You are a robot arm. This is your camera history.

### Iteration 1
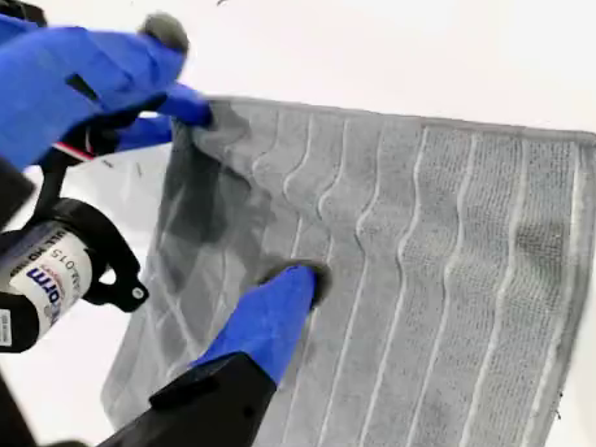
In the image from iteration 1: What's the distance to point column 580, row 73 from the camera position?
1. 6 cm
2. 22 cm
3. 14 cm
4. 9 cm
2

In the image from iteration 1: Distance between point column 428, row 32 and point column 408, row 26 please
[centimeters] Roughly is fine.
1 cm


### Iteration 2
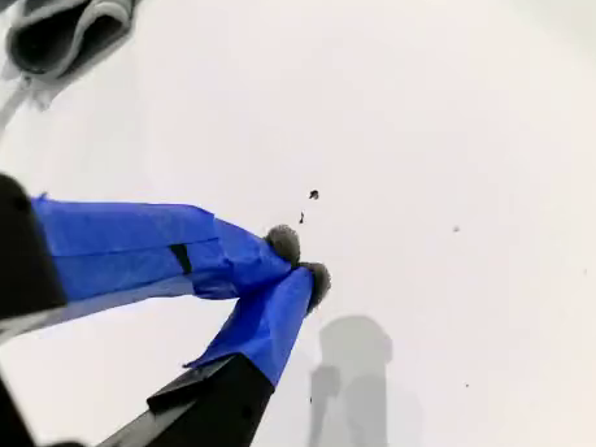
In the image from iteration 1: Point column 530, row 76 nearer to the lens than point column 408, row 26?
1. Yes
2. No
1

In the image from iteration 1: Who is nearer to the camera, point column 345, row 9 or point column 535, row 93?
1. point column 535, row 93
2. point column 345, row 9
1

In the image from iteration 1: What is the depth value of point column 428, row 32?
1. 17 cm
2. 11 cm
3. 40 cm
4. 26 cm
4

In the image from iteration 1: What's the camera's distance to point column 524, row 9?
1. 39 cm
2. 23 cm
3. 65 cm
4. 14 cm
2

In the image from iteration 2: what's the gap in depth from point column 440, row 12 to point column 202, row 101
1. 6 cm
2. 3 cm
1

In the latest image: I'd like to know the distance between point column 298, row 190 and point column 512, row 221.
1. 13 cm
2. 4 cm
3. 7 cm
3

